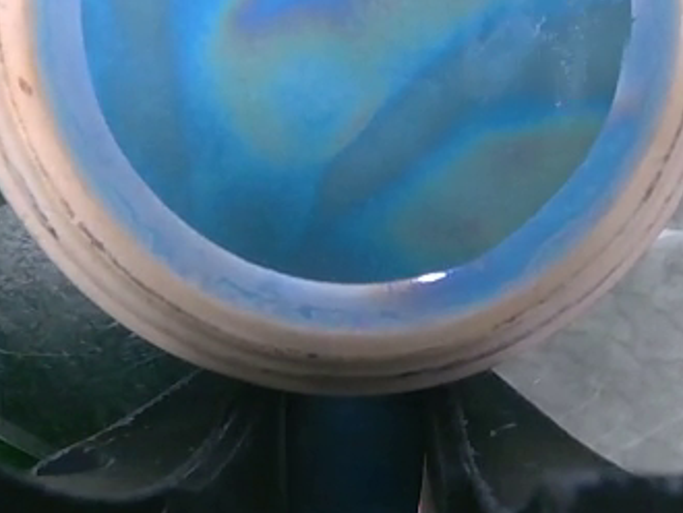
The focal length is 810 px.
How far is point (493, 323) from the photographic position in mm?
91

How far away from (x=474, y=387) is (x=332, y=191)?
31 mm

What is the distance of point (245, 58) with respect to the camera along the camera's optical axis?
3.47 inches

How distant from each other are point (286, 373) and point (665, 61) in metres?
0.06

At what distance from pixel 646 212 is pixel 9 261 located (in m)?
0.16

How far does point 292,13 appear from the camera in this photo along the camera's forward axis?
0.09 m

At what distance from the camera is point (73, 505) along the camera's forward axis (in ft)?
0.15

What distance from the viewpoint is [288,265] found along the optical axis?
0.09 meters

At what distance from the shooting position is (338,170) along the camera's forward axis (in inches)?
3.56

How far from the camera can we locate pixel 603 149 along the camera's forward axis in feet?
0.29

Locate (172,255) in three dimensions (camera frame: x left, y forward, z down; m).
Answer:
(0.018, 0.090, 0.000)

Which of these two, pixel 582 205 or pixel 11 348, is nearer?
pixel 582 205

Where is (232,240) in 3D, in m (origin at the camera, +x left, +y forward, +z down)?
(0.012, 0.092, -0.002)

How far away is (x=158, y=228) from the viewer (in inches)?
3.56

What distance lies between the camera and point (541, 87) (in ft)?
0.29

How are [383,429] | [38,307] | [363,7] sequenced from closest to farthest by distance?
[363,7], [383,429], [38,307]

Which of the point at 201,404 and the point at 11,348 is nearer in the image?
the point at 201,404

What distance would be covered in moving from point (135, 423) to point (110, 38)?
0.138ft

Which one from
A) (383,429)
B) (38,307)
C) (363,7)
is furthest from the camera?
(38,307)

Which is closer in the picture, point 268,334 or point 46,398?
point 268,334

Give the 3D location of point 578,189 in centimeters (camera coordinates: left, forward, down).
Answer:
(-2.7, 9.1, -0.8)
